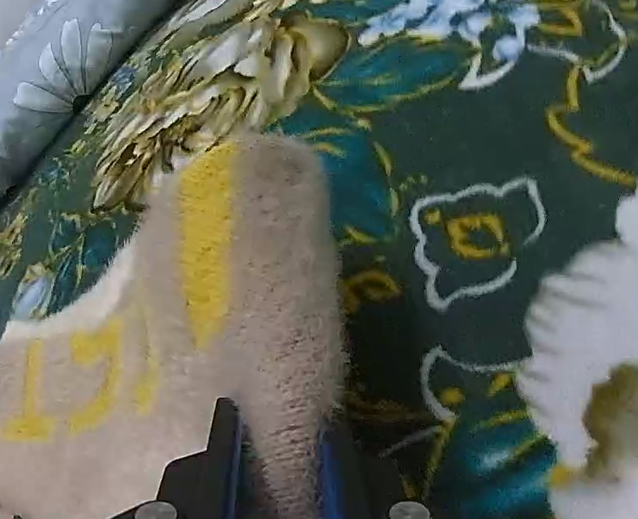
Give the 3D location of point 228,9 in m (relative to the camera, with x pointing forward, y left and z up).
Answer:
(0.417, 0.074, 0.218)

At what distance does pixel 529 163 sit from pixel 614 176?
33mm

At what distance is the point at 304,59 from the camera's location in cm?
30.0

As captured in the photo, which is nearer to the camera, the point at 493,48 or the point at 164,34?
the point at 493,48

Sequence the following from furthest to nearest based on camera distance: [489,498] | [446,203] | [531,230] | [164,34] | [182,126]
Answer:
[164,34] → [182,126] → [446,203] → [531,230] → [489,498]

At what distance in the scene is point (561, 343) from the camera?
144 mm

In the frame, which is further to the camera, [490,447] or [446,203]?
[446,203]

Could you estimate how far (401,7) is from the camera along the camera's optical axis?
271 millimetres

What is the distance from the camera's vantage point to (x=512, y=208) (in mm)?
175

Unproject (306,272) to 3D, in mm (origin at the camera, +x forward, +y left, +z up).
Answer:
(140, 3, -4)

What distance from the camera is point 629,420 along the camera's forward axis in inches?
4.79

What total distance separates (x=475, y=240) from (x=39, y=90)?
50.4cm

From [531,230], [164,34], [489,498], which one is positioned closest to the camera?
[489,498]

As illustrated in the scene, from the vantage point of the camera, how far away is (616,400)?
0.415 ft

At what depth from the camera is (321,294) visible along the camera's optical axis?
5.40 inches

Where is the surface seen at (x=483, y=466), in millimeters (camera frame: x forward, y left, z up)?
(140, -49, -59)

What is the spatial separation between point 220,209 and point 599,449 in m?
0.129

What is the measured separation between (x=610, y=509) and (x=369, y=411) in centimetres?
8.5

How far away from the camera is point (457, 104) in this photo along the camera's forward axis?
0.699 ft

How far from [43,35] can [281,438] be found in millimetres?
618

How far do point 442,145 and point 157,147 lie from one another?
222mm

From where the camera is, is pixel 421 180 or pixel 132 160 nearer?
pixel 421 180

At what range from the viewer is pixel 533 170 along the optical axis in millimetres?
177
